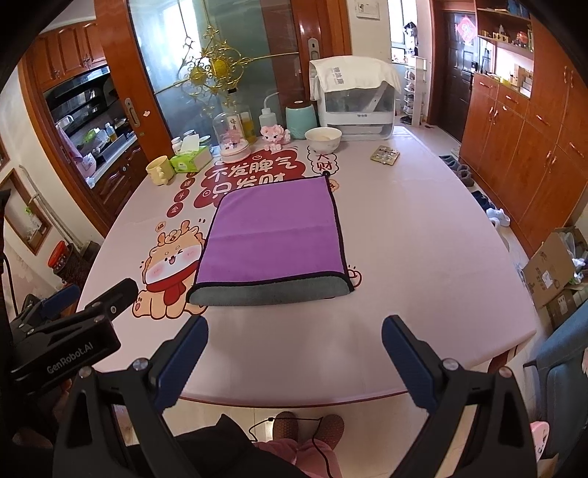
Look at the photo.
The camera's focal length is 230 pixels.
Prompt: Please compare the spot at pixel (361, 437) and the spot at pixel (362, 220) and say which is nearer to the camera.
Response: the spot at pixel (362, 220)

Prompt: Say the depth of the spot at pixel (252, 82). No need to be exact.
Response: 67 centimetres

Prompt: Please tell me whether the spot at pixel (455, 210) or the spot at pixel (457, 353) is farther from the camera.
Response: the spot at pixel (455, 210)

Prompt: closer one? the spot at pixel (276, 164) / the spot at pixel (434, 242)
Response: the spot at pixel (434, 242)

